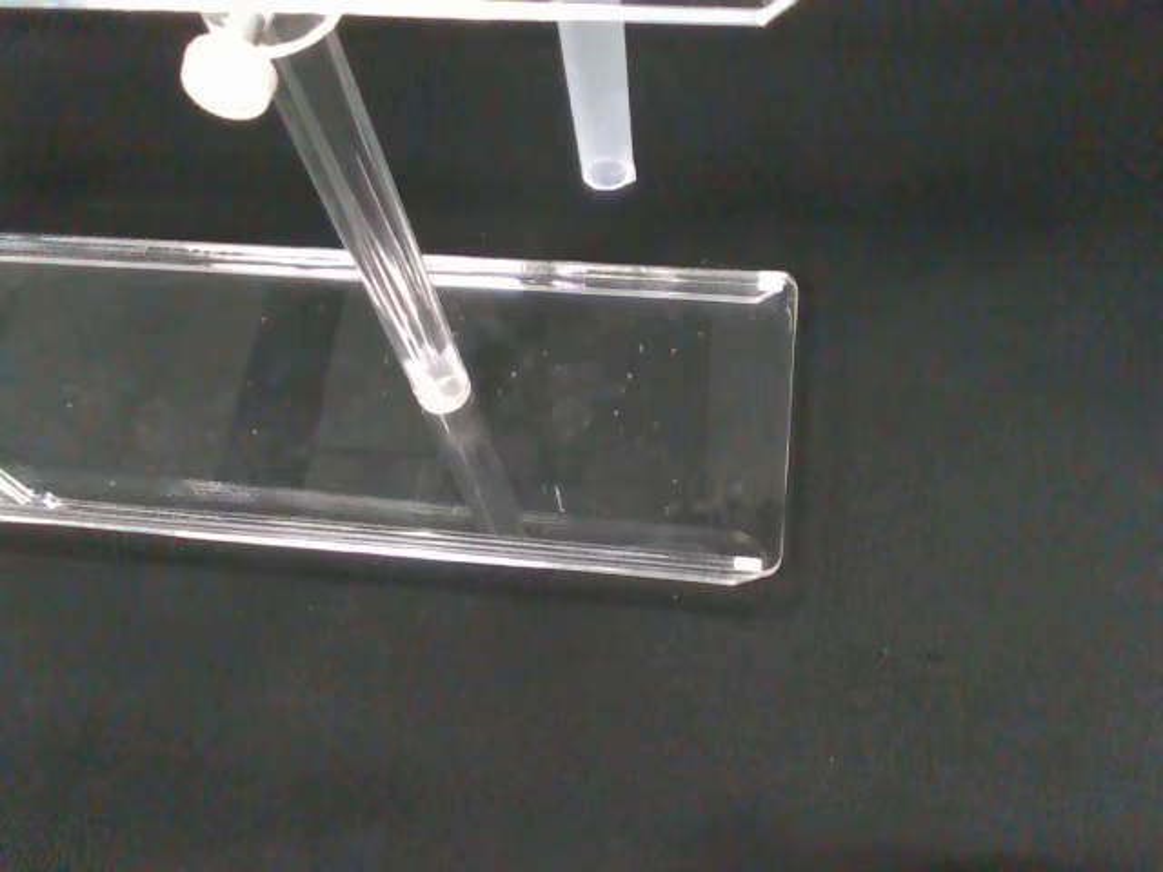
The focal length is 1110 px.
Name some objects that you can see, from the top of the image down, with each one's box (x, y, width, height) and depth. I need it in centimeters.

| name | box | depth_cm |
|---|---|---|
| translucent white plastic tube | [558, 22, 78, 169] | 18.3 |
| translucent white plastic tube | [274, 33, 197, 381] | 20.5 |

